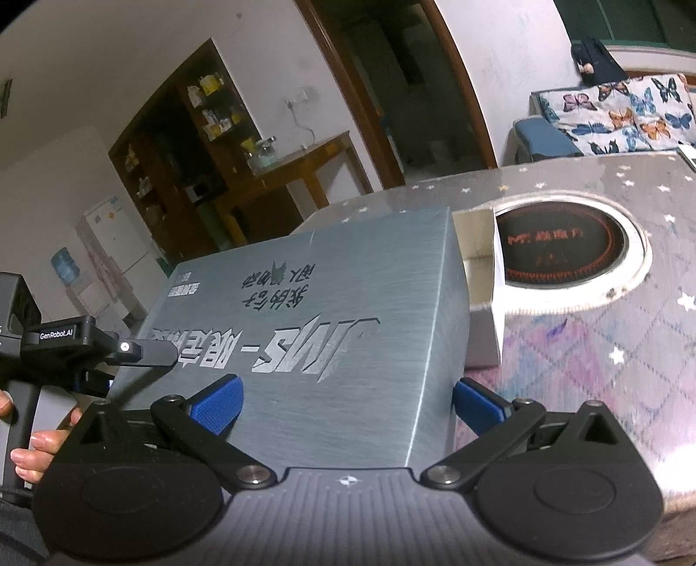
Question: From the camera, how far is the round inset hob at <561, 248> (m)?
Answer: around 0.35m

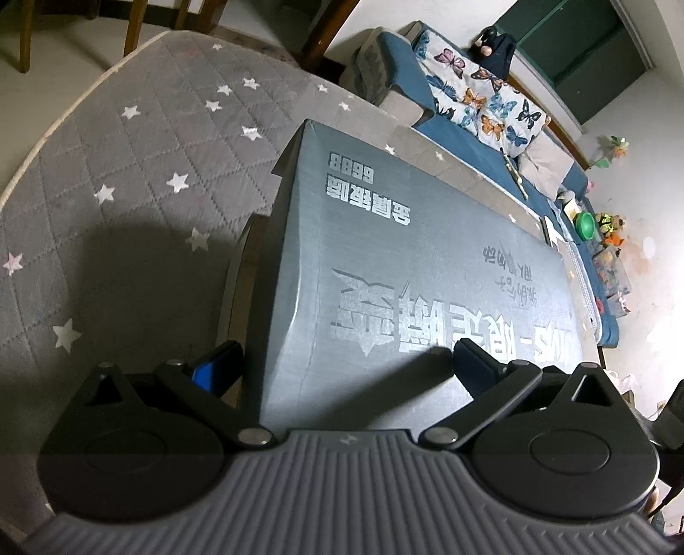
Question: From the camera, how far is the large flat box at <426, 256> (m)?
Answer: around 0.15m

